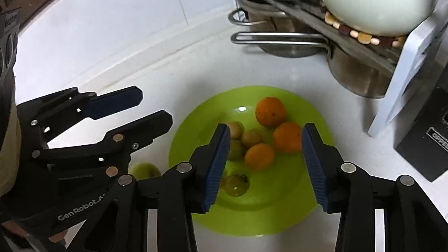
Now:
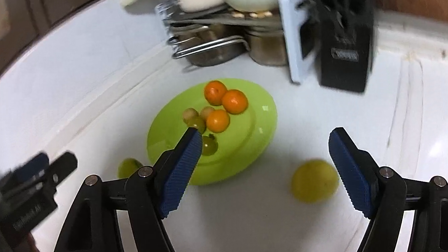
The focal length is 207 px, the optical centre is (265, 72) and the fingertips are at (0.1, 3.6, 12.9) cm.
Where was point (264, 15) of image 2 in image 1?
[369, 40]
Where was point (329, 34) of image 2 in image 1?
[438, 107]
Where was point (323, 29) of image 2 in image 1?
[434, 95]
